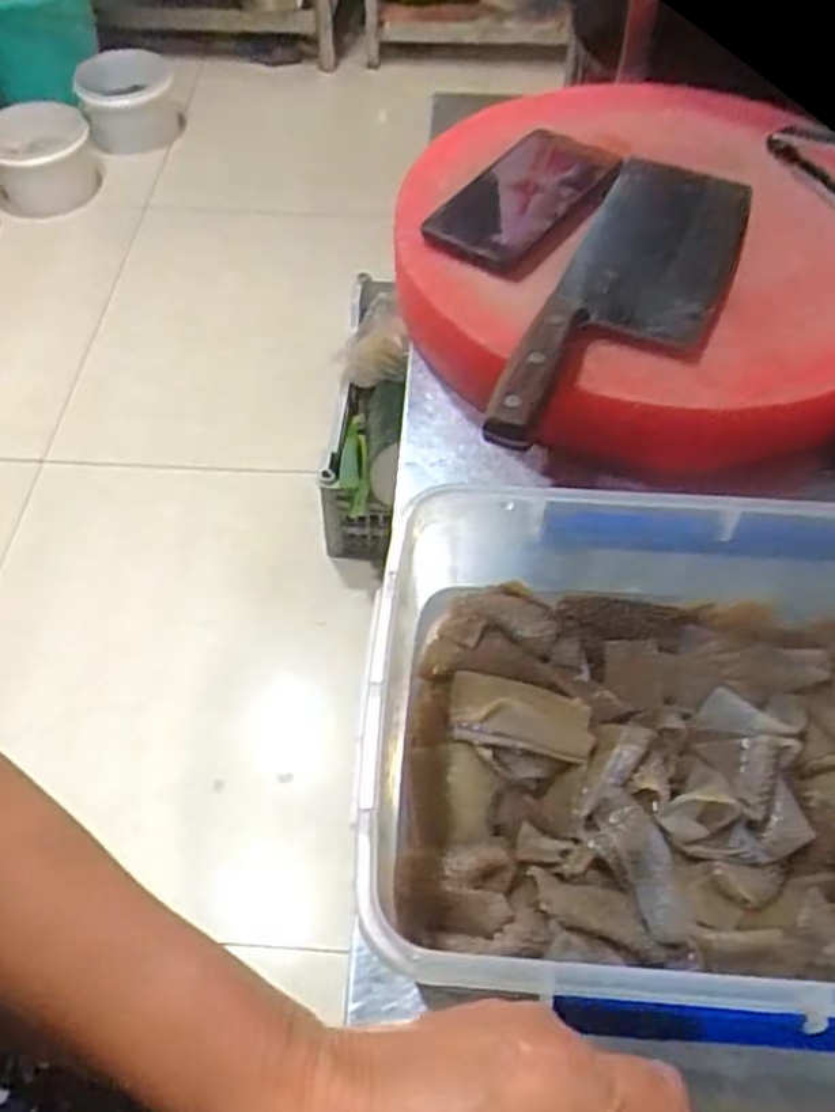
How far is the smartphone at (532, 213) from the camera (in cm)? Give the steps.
Edges: (462, 262), (584, 144)
Real size parallel to the image plane ≈ 11.9 cm
Apparent size = √((584 - 462)² + (262 - 144)²) = 170 px
Focal length ≈ 890 px
Distance from the camera = focal length × real size / apparent size = 890 × 11.9 / 170 = 62.3 cm
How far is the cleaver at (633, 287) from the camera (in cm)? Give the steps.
Edges: (691, 169), (527, 448)
Real size parallel to the image plane ≈ 20.4 cm
Apparent size = √((691 - 527)² + (448 - 169)²) = 324 px
Distance from the camera = focal length × real size / apparent size = 890 × 20.4 / 324 = 56.0 cm
